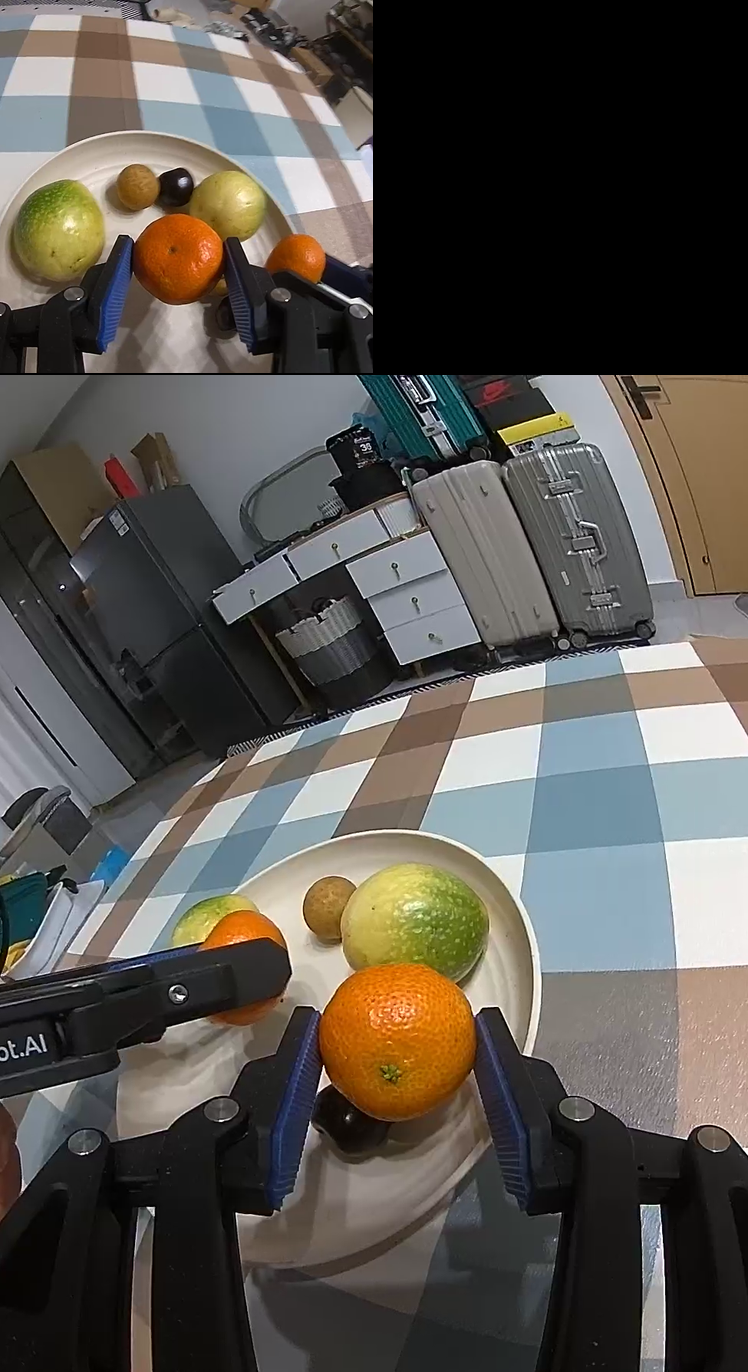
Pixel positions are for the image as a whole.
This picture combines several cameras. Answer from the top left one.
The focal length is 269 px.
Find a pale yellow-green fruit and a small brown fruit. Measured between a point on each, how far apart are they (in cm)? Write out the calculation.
Pale yellow-green fruit: at (227, 205), depth ≈ 15.0 cm
Small brown fruit: at (138, 187), depth ≈ 16.2 cm
Gap in the image plane ≈ 5.3 cm
Depth gap = 16.2 - 15.0 = 1.2 cm
Total distance = √(gap in the image plane² + depth gap²) = √(5.3² + 1.2²) = 5.4 cm
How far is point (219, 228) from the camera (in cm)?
15.2
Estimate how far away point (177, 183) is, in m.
0.175
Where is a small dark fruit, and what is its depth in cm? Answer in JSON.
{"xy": [176, 186], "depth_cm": 17.5}
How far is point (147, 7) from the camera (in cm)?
137.6
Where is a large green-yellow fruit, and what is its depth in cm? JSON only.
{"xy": [58, 230], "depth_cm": 10.9}
